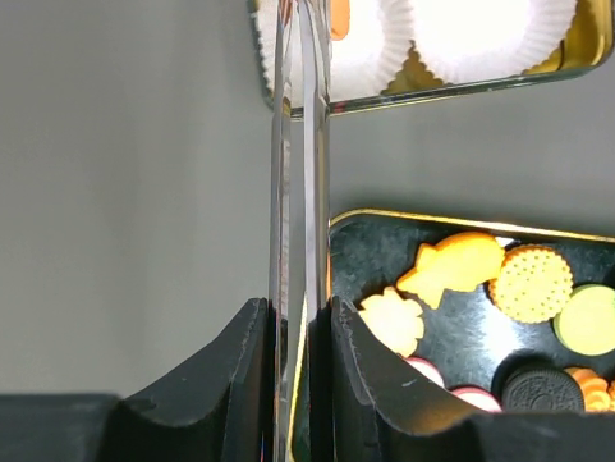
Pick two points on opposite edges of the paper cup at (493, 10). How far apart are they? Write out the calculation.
Physical span ≈ 8.1 cm
Edges: (414, 10), (574, 10)
Apparent span = 574 − 414 = 160 px
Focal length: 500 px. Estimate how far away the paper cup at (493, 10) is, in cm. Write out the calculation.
Depth = focal length × physical span ÷ apparent span = 500 × 8.1 ÷ 160 = 25.3 cm
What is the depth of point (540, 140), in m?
0.30
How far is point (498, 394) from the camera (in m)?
0.32
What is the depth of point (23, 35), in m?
0.29
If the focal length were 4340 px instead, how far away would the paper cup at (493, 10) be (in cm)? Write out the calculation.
Depth = focal length × physical span ÷ apparent span = 4340 × 8.1 ÷ 160 = 219.7 cm
